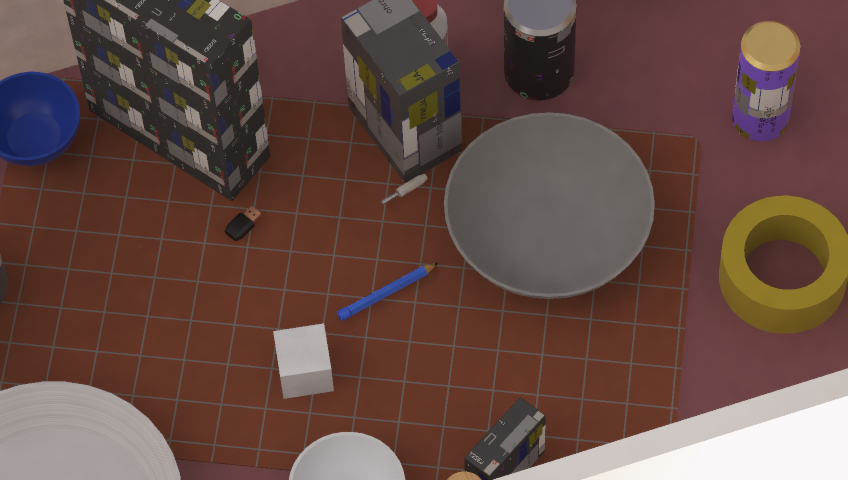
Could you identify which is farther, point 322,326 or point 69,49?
point 69,49

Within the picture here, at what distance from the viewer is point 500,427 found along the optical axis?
2.636m

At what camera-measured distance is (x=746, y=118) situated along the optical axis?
9.263 feet

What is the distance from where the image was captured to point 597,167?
281.7 cm

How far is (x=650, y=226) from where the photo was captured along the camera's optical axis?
2746 millimetres

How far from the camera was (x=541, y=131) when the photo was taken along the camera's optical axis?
2.815m

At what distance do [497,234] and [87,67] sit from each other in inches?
15.93

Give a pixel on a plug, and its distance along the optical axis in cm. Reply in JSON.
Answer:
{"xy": [242, 224], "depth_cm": 281.3}

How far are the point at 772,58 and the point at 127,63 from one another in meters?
0.576

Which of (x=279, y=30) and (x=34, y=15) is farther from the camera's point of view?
(x=34, y=15)

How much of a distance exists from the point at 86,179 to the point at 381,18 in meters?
0.330

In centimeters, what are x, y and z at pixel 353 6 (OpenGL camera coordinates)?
(-6.7, 22.3, -293.6)

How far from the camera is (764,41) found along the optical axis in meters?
2.749

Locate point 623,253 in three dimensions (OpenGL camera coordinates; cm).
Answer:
(18.0, -1.2, -276.9)

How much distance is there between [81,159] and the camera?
286.2cm

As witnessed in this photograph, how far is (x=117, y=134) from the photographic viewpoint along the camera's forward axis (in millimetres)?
2874

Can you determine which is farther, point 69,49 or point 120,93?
point 69,49

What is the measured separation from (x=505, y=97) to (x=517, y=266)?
7.23 inches
